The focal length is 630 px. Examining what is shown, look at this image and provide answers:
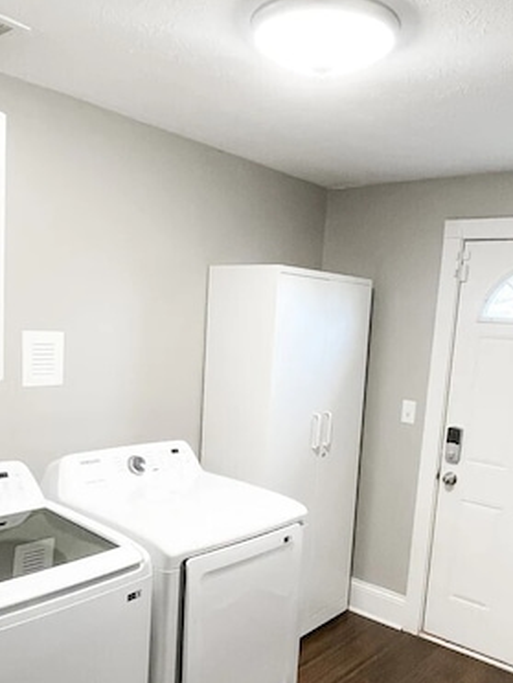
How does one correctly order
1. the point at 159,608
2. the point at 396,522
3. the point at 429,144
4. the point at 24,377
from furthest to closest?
the point at 396,522, the point at 429,144, the point at 24,377, the point at 159,608

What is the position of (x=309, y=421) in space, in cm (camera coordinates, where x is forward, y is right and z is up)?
(302, 25, -41)

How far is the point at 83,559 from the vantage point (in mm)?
1623

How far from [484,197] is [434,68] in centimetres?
132

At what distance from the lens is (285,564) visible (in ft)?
6.94

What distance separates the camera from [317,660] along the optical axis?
2920 millimetres

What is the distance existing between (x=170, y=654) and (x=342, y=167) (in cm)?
236

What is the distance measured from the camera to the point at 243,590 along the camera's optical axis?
6.40 feet

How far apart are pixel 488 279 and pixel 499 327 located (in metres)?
0.24

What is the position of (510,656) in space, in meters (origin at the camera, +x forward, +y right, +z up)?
(2.93, 1.23, -1.55)

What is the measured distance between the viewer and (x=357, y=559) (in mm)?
3482

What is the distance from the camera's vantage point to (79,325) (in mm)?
2459

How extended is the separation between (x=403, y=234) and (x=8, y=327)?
207cm

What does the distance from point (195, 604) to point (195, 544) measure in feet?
0.58

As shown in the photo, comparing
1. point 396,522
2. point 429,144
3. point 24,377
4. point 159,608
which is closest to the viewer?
point 159,608

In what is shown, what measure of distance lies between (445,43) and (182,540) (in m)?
1.57

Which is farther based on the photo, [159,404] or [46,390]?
[159,404]

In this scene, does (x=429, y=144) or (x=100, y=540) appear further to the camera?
(x=429, y=144)

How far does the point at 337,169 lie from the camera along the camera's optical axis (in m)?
3.24

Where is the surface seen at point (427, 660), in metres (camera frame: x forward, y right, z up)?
(2.98, 0.84, -1.59)

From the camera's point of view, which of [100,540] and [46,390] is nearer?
[100,540]

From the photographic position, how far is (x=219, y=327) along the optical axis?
9.65ft

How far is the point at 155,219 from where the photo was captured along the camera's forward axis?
2723 millimetres
